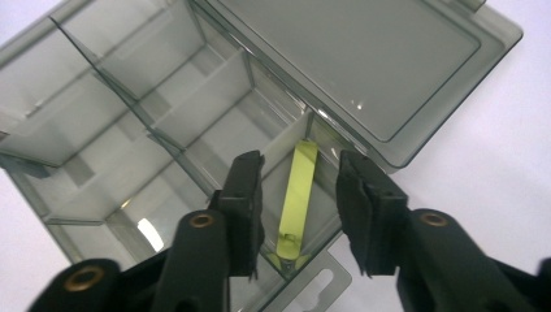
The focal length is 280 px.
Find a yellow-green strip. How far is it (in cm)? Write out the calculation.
Location: (299, 195)
Opposite edges: (285, 198), (307, 202)
Apparent size = √((307 − 285)² + (202 − 198)²) = 22 px
True size ≈ 1.2 cm
Depth = focal length × true size / apparent size = 280 × 1.2 / 22 = 15.3 cm
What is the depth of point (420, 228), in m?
0.065
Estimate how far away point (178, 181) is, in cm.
17.3
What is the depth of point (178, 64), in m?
0.190
